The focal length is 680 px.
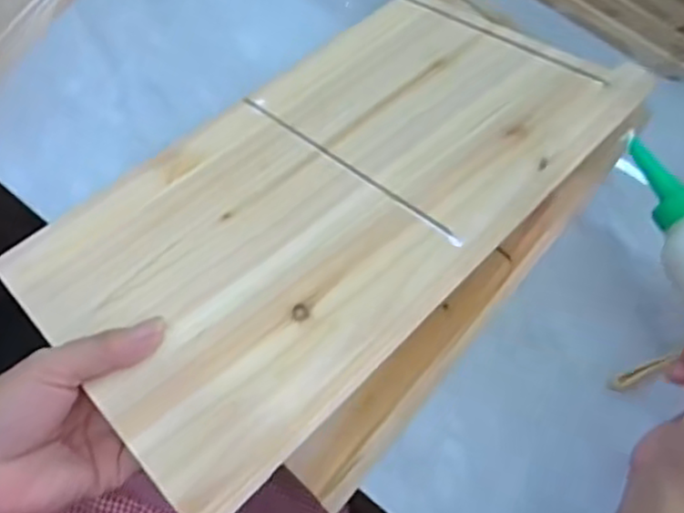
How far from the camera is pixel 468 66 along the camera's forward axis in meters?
0.464

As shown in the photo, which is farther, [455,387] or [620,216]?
[620,216]

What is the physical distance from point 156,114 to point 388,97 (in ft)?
0.557

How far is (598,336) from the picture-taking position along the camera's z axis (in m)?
0.488

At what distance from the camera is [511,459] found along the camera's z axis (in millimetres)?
436

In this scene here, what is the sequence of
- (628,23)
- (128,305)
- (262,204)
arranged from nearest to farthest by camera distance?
1. (128,305)
2. (262,204)
3. (628,23)

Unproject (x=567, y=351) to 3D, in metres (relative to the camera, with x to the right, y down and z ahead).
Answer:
(0.149, 0.064, 0.482)

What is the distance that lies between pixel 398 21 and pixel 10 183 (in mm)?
300

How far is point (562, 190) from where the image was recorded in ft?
1.620

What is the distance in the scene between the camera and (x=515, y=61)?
0.460m

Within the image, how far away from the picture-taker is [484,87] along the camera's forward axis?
45.0 cm

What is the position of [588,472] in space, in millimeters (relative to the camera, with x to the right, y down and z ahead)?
(144, 128, 428)

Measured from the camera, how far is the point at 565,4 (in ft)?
1.892

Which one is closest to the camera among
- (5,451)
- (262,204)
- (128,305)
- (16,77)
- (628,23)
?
(5,451)

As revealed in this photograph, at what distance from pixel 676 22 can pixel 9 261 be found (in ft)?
1.642

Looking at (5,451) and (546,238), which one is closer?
(5,451)

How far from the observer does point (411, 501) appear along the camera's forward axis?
0.419 metres

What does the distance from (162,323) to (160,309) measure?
2.1 centimetres

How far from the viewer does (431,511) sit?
419mm

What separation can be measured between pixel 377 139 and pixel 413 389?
15.8 centimetres

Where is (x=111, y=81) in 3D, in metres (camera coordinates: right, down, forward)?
(-0.171, -0.130, 0.492)

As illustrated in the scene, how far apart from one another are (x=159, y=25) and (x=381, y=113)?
0.203 m

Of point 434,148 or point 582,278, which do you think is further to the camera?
point 582,278
